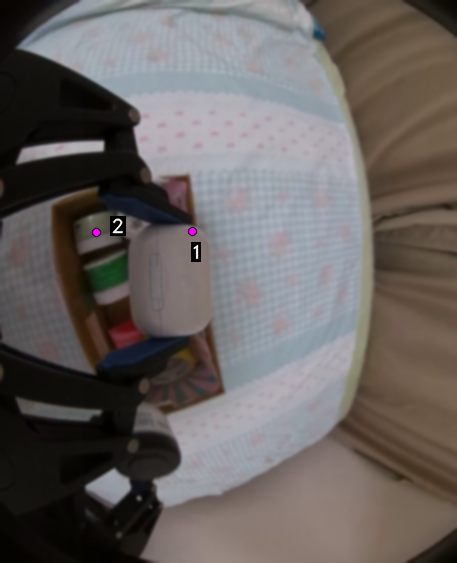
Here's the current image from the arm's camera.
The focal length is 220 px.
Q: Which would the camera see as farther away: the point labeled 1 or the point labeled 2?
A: the point labeled 2
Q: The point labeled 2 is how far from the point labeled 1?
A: about 17.6 centimetres
